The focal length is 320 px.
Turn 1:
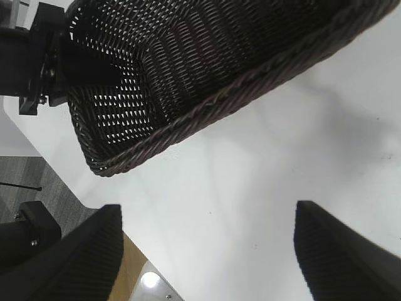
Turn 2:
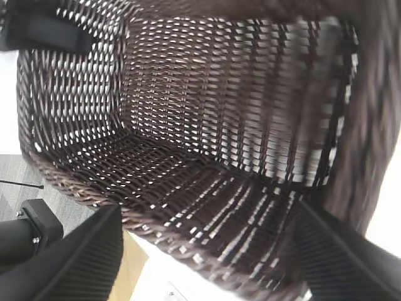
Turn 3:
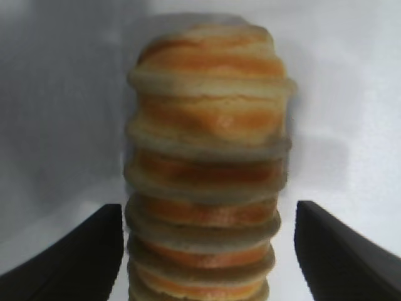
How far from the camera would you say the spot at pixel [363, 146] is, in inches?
5.5 inches
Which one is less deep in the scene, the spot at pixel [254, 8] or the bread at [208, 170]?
the bread at [208, 170]
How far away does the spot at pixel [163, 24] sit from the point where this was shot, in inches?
5.3 inches
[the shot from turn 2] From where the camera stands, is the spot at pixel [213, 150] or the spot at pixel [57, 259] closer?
the spot at pixel [57, 259]
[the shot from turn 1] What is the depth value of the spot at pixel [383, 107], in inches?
10.4 inches
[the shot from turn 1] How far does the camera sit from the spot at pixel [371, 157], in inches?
10.4 inches
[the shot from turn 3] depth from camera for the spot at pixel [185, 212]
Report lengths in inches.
4.0 inches
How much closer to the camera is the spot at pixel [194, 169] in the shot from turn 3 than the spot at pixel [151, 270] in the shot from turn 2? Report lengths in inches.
10.6 inches
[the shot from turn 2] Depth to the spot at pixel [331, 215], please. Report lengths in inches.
4.1 inches
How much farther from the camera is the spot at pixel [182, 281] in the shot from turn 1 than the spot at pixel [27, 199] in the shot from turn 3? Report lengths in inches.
7.2 inches
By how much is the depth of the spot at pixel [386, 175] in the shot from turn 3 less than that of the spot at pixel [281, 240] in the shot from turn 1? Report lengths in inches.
5.9 inches
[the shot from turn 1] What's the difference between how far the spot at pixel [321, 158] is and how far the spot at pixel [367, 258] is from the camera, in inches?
8.1 inches
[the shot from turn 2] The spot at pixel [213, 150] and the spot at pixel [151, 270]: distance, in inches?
6.3 inches
